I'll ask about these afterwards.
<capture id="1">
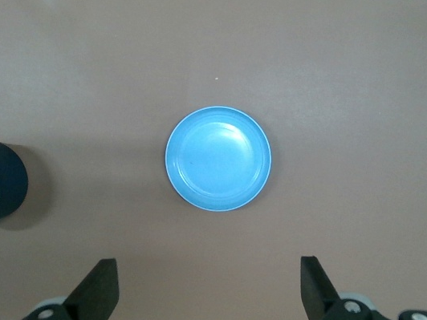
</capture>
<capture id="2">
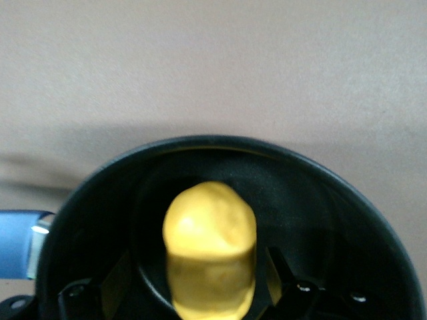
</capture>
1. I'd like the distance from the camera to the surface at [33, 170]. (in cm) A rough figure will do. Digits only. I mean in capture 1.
64
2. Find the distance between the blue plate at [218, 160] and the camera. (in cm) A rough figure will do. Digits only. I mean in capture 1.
59
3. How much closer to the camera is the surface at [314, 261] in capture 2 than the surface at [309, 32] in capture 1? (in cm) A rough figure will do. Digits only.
38
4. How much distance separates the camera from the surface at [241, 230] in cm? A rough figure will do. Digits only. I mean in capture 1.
61
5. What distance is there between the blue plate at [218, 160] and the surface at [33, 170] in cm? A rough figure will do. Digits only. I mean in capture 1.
37
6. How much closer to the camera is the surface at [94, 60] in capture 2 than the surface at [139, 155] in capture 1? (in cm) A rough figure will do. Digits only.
43
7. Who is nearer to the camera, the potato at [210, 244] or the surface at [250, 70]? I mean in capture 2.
potato at [210, 244]
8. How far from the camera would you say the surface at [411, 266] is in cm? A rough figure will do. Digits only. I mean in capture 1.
59
